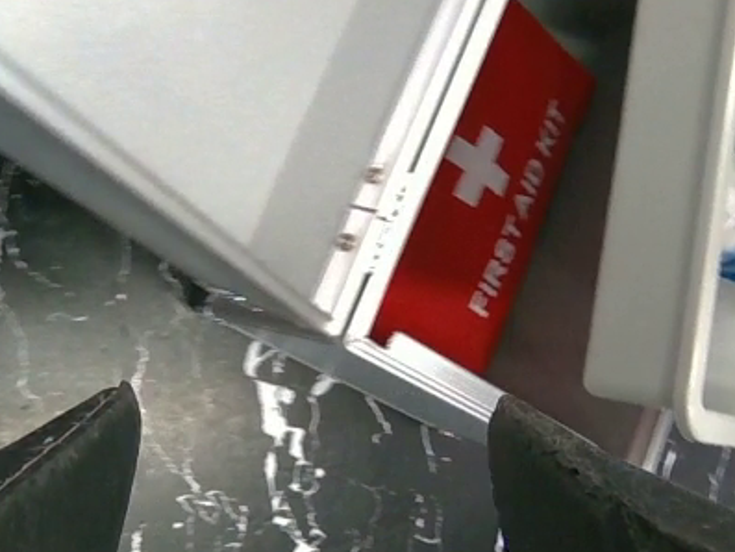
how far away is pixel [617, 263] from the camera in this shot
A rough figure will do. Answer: 20 centimeters.
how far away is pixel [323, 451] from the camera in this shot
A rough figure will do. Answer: 34 centimeters.
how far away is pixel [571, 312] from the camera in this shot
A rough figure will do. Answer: 35 centimeters.
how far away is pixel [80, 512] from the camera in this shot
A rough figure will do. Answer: 11 centimeters.
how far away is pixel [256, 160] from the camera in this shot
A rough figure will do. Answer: 22 centimeters.
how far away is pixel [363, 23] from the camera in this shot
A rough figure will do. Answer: 23 centimeters.
